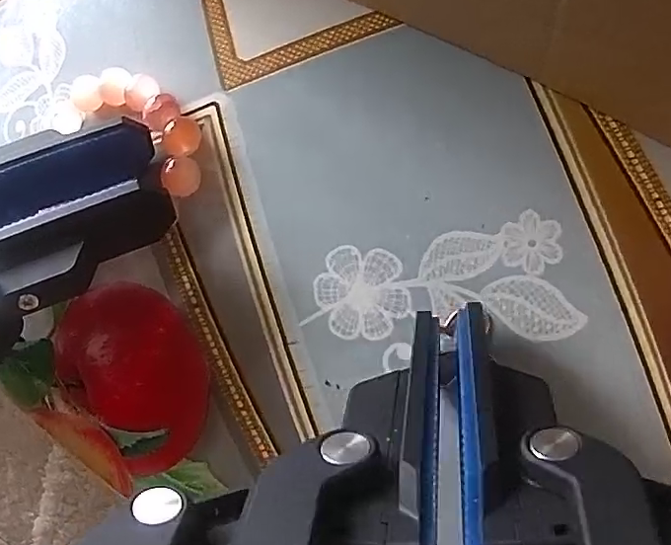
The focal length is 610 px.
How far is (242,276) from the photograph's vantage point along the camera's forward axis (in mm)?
145

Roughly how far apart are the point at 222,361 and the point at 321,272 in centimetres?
3.3

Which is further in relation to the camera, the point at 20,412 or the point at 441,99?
the point at 20,412

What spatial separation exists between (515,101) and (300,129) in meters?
0.052

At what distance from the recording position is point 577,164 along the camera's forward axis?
0.126 metres

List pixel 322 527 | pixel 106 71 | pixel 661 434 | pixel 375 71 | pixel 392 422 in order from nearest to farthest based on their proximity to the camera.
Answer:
pixel 322 527
pixel 392 422
pixel 661 434
pixel 375 71
pixel 106 71

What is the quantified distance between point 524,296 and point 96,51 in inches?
5.43

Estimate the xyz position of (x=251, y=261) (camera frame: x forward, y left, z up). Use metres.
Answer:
(0.145, 0.020, 0.002)

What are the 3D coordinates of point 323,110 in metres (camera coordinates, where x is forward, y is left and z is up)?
(0.142, 0.003, 0.039)

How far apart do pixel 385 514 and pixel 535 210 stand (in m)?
0.079

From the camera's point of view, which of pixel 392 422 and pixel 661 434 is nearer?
pixel 392 422

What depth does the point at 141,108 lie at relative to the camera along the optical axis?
0.150 metres

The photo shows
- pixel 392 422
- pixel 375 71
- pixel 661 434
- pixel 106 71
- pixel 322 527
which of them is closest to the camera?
pixel 322 527

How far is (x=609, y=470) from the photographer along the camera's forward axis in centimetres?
7.1

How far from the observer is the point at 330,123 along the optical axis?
14.2cm

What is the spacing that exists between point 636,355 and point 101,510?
147mm

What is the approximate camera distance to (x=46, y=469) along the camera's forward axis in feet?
0.533

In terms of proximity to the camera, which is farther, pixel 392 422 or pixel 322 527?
pixel 392 422

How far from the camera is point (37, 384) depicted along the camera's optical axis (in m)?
0.162

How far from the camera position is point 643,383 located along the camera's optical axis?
0.120 metres

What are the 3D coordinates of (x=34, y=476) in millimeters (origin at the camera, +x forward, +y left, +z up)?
(164, 94, -65)

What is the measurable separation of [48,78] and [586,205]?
159 mm

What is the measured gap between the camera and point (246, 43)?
14.9cm
